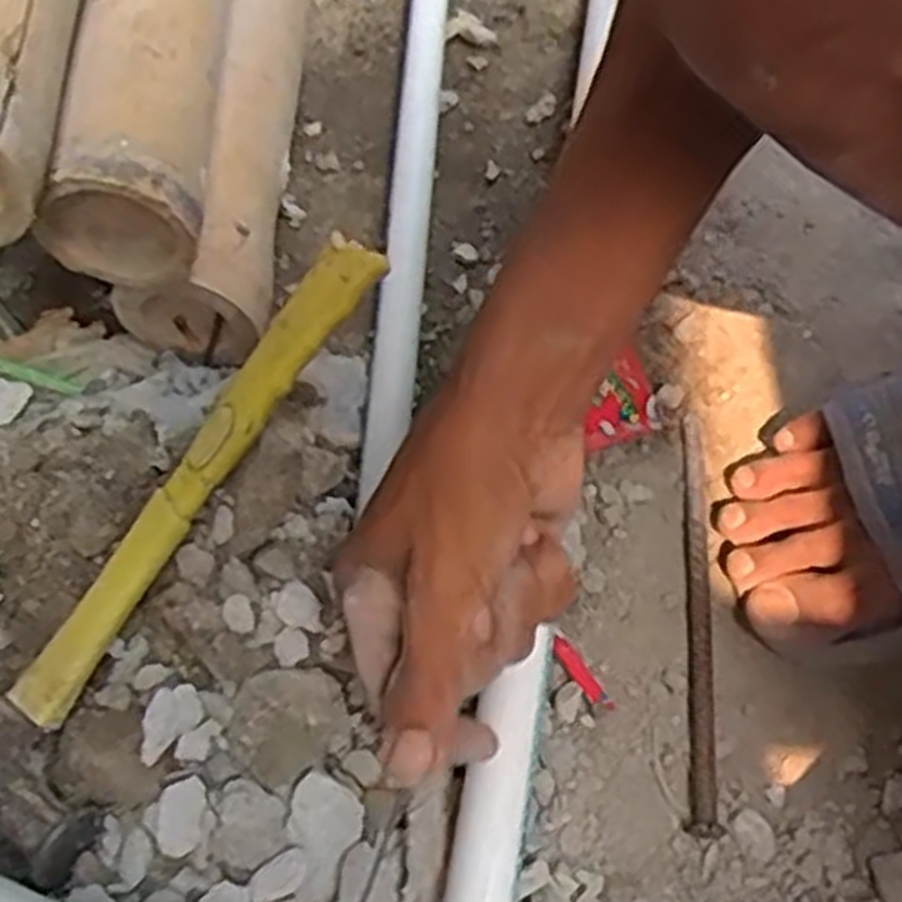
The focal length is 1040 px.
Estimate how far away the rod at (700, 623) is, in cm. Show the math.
Edges: (694, 415), (702, 836)
True span ≈ 18.6 cm
Apparent span = sqrt((702 - 694)^2 + (836 - 415)^2) = 421 px
Distance = focal length * true span / apparent span = 1040 * 18.6 / 421 = 45.9 cm
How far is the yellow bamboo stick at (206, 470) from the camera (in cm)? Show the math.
Edges: (363, 248), (28, 718)
True span ≈ 23.3 cm
Apparent span = sqrt((363 - 28)^2 + (718 - 248)^2) = 577 px
Distance = focal length * true span / apparent span = 1040 * 23.3 / 577 = 42.0 cm
